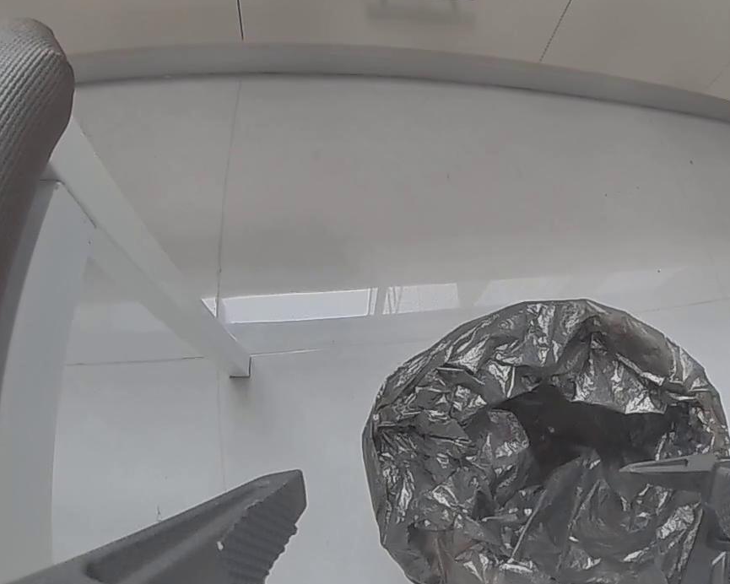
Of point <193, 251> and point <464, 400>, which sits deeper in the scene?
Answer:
Point <193, 251> is the more distant one.
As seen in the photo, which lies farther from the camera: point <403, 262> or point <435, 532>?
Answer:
Point <403, 262> is deeper.
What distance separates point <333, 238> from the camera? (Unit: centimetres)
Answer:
Roughly 59.7 centimeters from the viewpoint.
